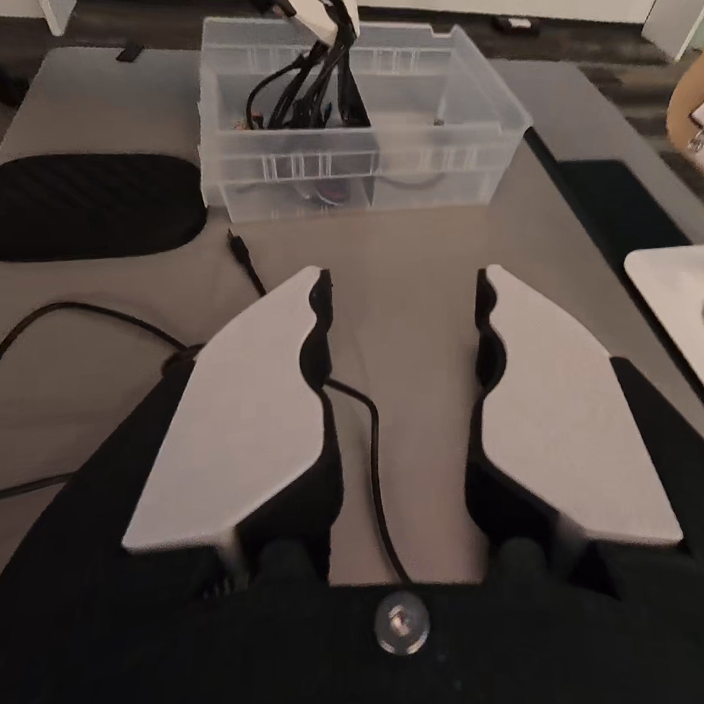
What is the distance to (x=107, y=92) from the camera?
21.63 inches

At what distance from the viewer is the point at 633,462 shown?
0.070m

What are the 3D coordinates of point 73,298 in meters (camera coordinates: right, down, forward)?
(-0.209, -0.047, 0.388)

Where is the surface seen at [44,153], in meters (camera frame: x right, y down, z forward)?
(-0.298, -0.203, 0.484)

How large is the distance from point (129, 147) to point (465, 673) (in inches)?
22.15

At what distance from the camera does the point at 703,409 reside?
1.141 feet

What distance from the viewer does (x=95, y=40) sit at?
6.828 ft

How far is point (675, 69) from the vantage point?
240.6cm

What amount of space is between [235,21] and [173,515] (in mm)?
541

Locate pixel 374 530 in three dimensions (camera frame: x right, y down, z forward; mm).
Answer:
(18, 105, 301)

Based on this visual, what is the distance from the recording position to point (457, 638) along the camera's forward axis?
5.2 centimetres

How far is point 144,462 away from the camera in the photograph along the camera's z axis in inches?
3.15

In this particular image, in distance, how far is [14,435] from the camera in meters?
0.329

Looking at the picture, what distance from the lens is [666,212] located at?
1.581 feet
